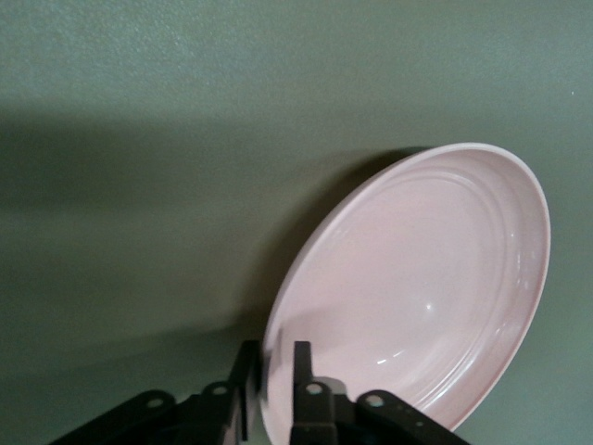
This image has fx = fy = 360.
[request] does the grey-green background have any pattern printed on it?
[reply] No, it's plain with no printed pattern.
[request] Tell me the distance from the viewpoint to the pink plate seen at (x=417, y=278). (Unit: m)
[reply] 0.191 m.
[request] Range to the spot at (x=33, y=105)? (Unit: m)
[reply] 0.106 m.
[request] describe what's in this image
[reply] A black gripper has its fingers on either side of the rim of a glossy pale pink plate, which is tilted up over a plain grey-green surface.
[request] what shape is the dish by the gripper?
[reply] It's round, though it looks oval because it's tilted.
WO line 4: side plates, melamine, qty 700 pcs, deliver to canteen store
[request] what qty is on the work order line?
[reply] 700 pcs
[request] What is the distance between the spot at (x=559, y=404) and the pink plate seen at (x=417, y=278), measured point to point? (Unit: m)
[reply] 0.325 m.
